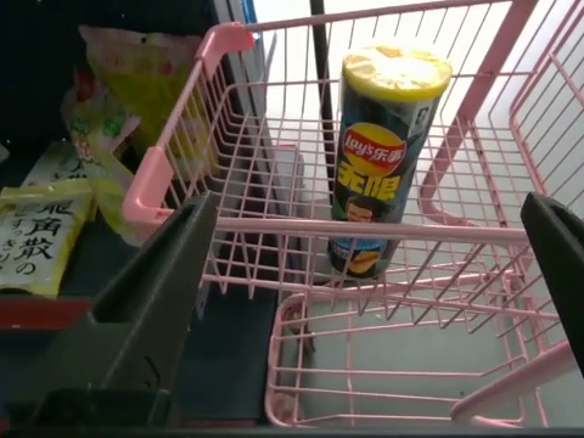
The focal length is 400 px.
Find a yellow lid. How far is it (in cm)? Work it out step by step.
Location: (393, 73)
Opposite edges: (343, 67), (450, 80)
Span in the image = sqrt((450 - 343)^2 + (80 - 67)^2) = 108 px
Real span: about 6.2 cm
Distance = focal length * real span / span in the image = 400 * 6.2 / 108 = 23.0 cm
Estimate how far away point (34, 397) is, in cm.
6.1
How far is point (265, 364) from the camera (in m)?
0.748
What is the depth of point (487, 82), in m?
0.517
